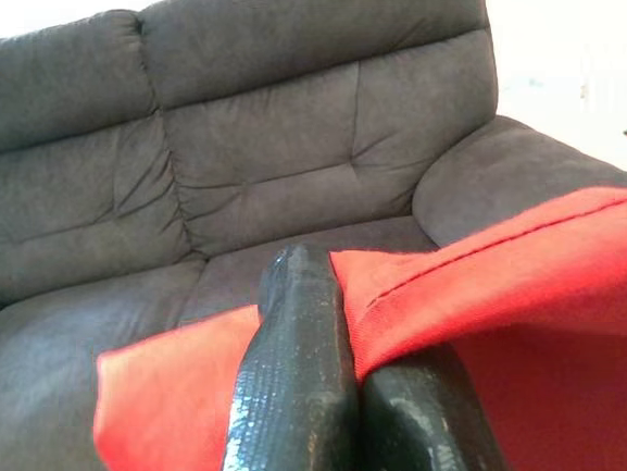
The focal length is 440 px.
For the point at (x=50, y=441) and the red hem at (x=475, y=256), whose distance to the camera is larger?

point at (x=50, y=441)

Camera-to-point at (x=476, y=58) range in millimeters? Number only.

885

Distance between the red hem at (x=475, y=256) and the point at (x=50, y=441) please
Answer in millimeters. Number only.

711

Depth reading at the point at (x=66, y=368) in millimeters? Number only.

697

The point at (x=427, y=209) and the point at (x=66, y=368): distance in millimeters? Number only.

680

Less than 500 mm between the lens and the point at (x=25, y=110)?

Nope

